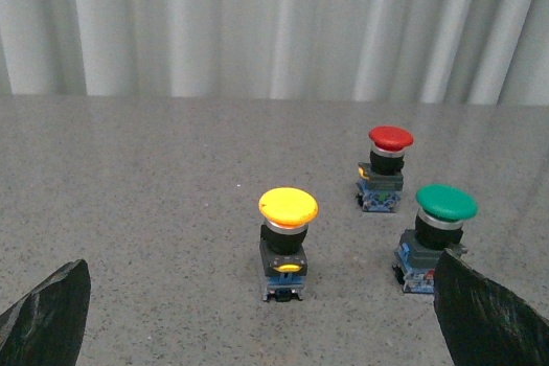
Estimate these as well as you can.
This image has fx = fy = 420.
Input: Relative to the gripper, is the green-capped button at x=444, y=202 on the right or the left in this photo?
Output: Right
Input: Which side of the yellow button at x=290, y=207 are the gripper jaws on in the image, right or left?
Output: Left
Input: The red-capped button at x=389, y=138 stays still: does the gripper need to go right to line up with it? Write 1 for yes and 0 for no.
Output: 1
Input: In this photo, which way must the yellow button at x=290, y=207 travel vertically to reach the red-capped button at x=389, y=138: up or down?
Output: Up
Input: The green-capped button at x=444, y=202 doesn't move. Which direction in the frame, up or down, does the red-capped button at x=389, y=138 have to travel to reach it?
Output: Down
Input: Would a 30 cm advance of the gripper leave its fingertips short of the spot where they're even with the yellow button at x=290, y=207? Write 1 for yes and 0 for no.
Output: 0
